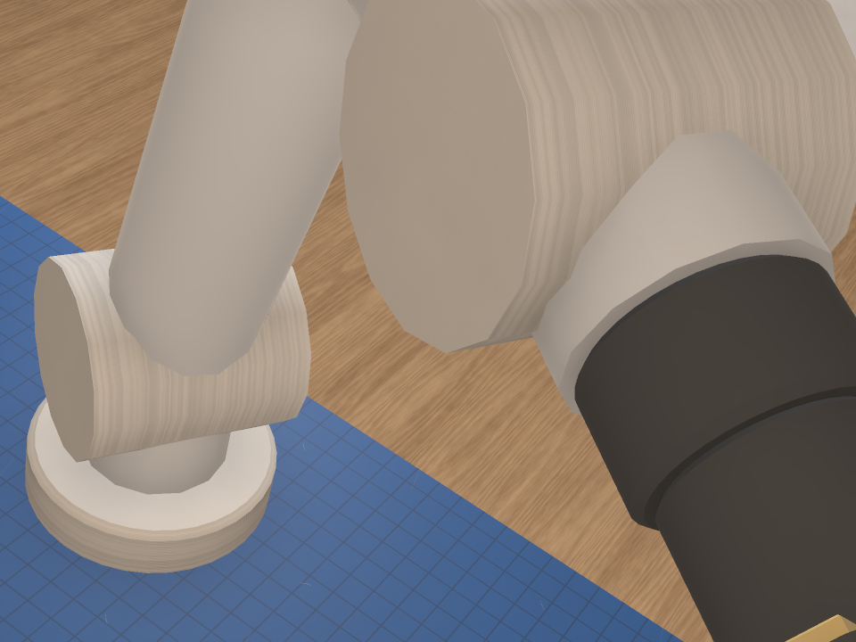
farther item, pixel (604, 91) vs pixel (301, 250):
Pixel (301, 250)
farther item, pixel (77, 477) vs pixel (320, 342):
Pixel (320, 342)
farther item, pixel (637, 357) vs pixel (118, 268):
Pixel (118, 268)
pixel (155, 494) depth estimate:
74.2 centimeters
